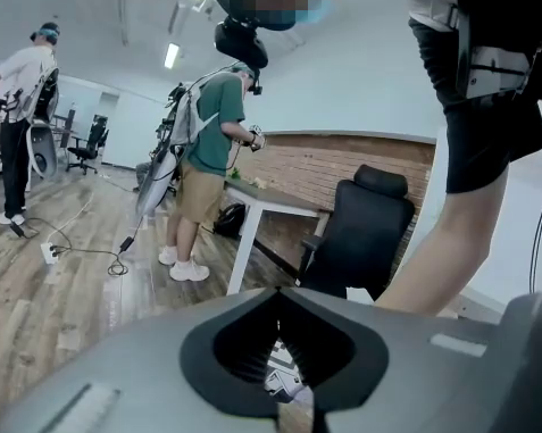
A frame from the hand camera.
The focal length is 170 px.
Question: What's the distance from my viewpoint to the spot at pixel 148,288 (centimetres)?
Answer: 88.9 centimetres

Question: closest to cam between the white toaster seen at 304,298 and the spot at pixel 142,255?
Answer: I can't spot any white toaster.

Question: Estimate the true distance between the spot at pixel 264,100 and the black chair seen at 367,231. Give it in centimetres.
Answer: 208.4 centimetres

